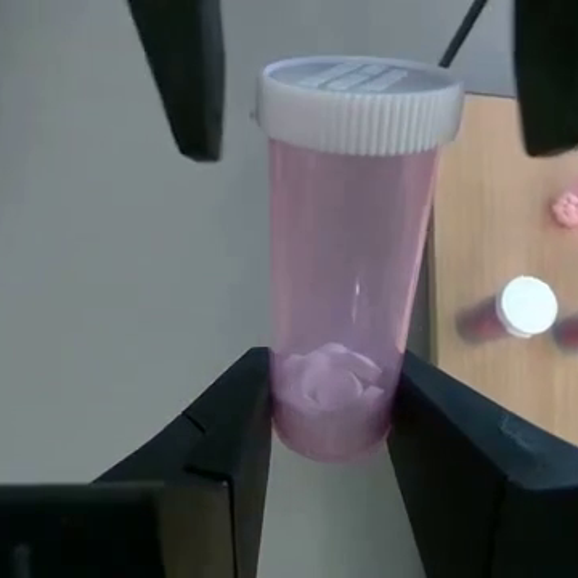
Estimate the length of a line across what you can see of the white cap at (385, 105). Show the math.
Real size ≈ 2.6 cm
Endpoints: (257, 105), (461, 105)
Size in pixels = 461 - 257 = 204 px
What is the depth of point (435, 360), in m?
0.293
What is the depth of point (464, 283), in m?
0.302
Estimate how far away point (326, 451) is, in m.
0.092
